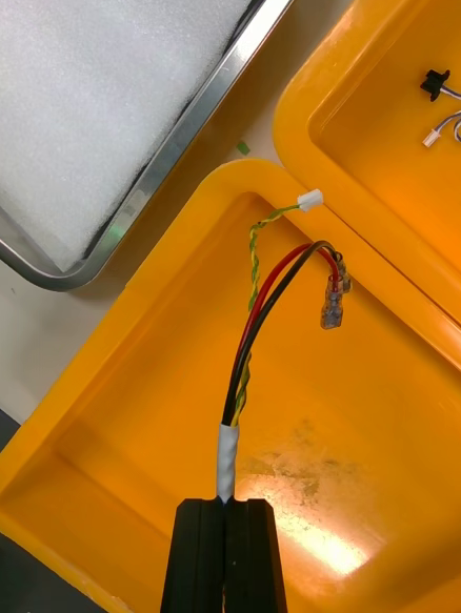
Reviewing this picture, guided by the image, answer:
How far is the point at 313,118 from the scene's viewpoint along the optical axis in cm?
17.2

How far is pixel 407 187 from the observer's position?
23.2 centimetres

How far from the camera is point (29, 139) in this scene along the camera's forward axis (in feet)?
0.84

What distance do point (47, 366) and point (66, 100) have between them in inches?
7.42

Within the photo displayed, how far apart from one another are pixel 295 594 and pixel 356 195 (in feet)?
1.09

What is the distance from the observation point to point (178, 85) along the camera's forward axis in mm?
231

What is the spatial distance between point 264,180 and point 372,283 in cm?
6.7

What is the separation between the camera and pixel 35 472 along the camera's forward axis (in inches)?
12.19

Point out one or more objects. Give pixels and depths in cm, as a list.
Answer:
- yellow bin (405, 415): 27.6 cm

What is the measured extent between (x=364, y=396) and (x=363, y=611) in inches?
7.96

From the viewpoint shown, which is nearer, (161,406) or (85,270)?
(85,270)

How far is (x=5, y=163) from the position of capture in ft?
0.86

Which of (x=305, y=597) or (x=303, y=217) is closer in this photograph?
(x=303, y=217)

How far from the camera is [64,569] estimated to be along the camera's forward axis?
0.939ft

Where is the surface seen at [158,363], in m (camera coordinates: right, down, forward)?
(-0.051, 0.040, 0.294)

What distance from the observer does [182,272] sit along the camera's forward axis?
209 millimetres

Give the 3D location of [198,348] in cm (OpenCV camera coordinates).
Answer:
(-2.2, 2.9, 28.5)

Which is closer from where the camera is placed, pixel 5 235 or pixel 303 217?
pixel 303 217
